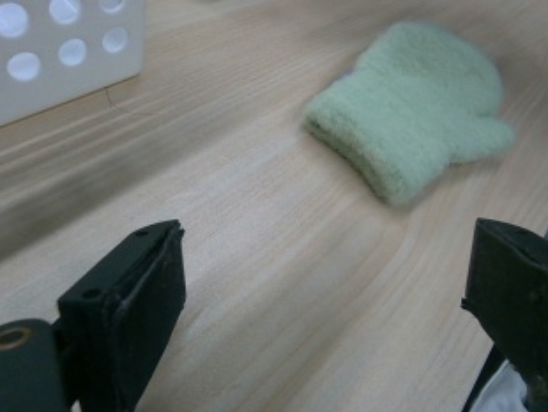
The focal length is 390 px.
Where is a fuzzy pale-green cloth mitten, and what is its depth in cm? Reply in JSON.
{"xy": [402, 115], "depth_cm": 17.2}
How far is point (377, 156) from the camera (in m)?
0.157
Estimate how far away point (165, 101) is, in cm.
15.2
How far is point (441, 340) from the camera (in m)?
0.136
